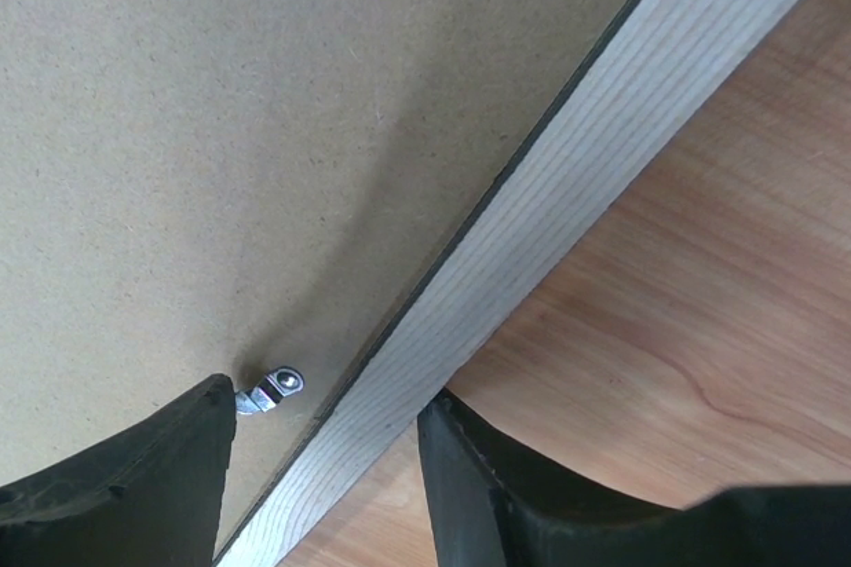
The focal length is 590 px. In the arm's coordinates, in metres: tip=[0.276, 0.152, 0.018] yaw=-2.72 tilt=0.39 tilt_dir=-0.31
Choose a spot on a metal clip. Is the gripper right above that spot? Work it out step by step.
Metal clip: at (282, 383)
Where the gripper would land: (330, 385)
Error right in the picture ≈ -0.014 m
Error up in the picture ≈ -0.005 m
Picture right, in the arm's axes = (cos(yaw), sin(yaw)) = (cos(-2.72), sin(-2.72)) = (-0.912, -0.409)
Picture up, in the arm's axes = (-sin(yaw), cos(yaw)) = (0.409, -0.912)
Move = error right × picture right + error up × picture up = -0.014 × (-0.912, -0.409) + (-0.005) × (0.409, -0.912) = (0.011, 0.010) m
Target = tip + move = (0.276, 0.152) + (0.011, 0.010) = (0.287, 0.162) m
Length of the move = √(0.011² + 0.010²) = 0.015 m
Lined up (within 0.02 m)? 0.015 < 0.02, so yes
